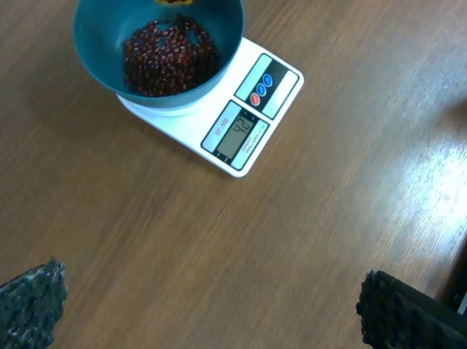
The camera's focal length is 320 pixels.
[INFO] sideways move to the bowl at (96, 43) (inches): left by 5.1
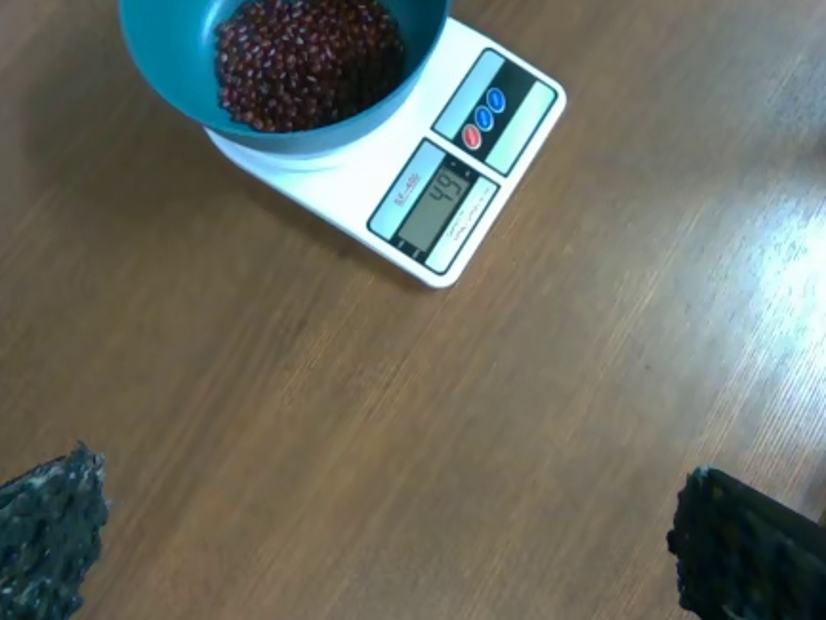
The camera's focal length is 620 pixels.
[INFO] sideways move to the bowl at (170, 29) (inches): left by 5.0
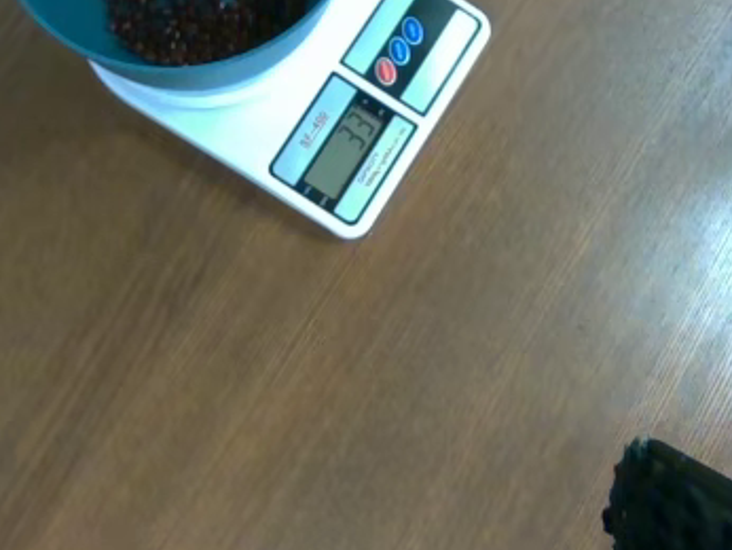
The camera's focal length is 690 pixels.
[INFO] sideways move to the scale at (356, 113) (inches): right by 1.1
